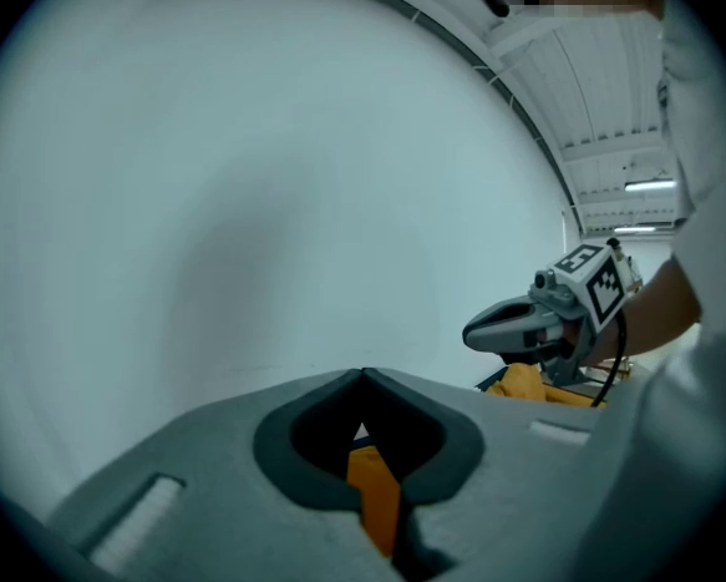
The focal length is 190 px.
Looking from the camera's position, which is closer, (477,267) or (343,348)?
(343,348)

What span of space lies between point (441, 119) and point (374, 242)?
0.663m

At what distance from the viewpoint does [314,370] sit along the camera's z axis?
0.437 meters

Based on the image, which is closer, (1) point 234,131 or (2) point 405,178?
(1) point 234,131

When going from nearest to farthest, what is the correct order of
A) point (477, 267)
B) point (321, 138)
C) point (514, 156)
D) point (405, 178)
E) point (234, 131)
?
point (234, 131)
point (321, 138)
point (405, 178)
point (477, 267)
point (514, 156)

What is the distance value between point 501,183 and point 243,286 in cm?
123.4

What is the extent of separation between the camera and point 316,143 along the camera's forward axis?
0.383 meters

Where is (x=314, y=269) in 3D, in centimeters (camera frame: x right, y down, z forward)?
(-11.0, -4.8, 41.7)

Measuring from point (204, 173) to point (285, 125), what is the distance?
22.3 cm

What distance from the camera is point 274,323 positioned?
1.270 ft

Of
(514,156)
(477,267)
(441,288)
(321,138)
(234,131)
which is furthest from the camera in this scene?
(514,156)

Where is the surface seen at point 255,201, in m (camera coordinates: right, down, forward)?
(-0.228, -0.189, 0.342)

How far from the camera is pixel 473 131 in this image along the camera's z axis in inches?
26.73

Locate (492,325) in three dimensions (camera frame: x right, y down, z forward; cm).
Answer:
(14.5, 4.0, 18.6)

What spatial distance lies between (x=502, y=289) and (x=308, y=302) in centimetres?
92.6

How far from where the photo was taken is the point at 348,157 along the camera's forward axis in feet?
1.390

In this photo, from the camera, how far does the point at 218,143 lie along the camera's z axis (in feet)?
0.922

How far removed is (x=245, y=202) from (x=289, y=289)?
211 mm

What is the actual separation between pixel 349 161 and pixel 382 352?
526 millimetres

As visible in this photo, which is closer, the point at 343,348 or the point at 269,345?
the point at 269,345

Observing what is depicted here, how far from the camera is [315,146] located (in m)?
0.383

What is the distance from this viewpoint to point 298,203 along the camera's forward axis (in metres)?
0.385

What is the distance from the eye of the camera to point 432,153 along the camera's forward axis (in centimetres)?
55.5
